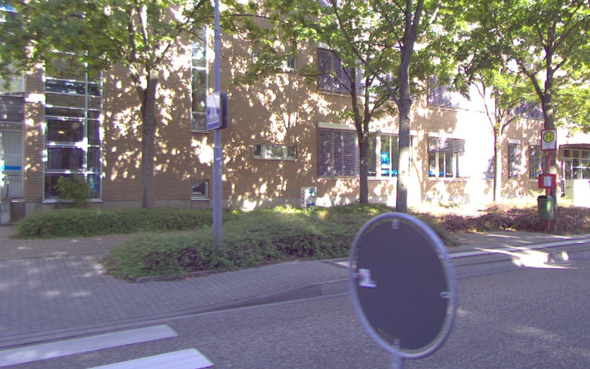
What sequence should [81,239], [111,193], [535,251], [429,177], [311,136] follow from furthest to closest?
[429,177] > [311,136] > [111,193] > [81,239] > [535,251]

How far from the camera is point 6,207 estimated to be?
1381 cm

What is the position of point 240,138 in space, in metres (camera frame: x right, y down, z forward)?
(-2.35, -1.93, 19.51)

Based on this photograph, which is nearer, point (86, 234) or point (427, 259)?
point (427, 259)

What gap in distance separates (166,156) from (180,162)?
603 mm

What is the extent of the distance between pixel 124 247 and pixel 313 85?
15097mm

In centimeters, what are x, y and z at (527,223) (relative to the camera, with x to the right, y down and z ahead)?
(718, 114, 1397)

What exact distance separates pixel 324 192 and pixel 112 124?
10064 millimetres

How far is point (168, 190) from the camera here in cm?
1740

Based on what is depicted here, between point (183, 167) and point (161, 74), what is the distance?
11.5 feet

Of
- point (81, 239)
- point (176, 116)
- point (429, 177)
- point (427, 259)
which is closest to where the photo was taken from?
point (427, 259)

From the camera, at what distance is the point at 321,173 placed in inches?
863

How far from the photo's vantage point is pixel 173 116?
17.4 meters

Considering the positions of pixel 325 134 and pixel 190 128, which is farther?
pixel 325 134

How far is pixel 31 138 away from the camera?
1497 cm

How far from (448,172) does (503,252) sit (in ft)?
61.6

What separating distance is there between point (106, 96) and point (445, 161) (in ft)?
64.0

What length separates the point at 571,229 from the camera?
13254mm

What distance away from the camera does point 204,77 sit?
18.2 m

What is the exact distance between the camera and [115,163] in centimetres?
1638

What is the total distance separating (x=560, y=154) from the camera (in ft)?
109

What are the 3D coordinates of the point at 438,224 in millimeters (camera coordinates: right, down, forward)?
(3504, 936, 11072)

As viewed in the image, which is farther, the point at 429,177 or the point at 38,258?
the point at 429,177
